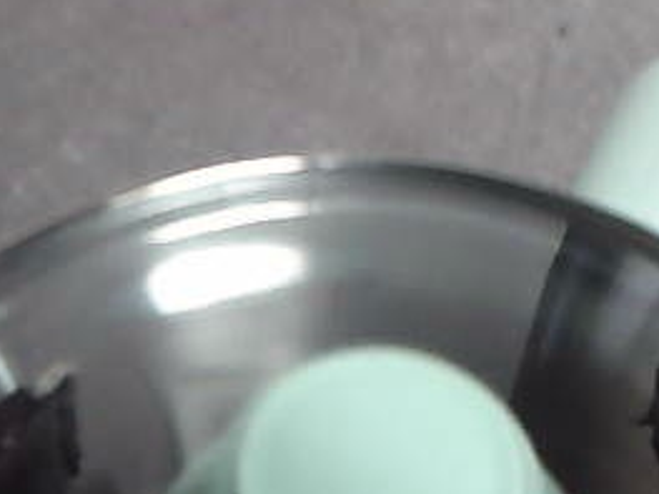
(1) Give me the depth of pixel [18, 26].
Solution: 428 mm.
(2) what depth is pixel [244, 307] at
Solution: 192 mm.
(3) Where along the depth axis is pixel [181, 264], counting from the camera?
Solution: 190 mm.
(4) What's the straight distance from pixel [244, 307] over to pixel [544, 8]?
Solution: 290 mm.
